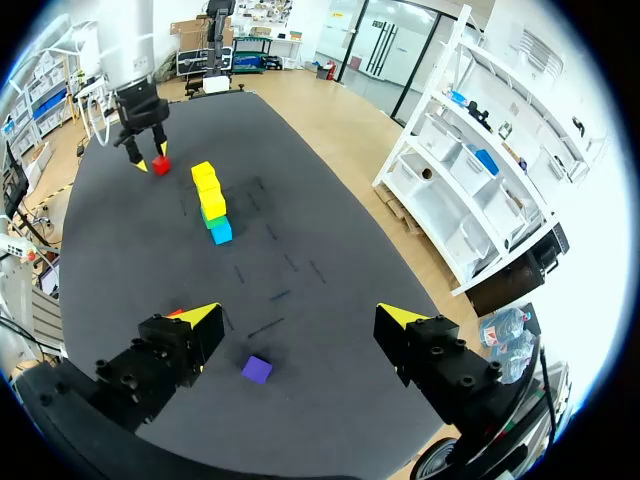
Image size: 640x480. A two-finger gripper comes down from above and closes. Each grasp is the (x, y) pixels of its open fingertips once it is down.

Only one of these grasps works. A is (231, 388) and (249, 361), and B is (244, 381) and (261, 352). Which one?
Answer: B

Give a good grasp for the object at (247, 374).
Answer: [[239, 360], [274, 376]]

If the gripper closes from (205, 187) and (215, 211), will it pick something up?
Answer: No

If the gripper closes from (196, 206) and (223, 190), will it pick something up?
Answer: Yes

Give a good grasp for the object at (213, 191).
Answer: [[194, 204], [226, 193]]

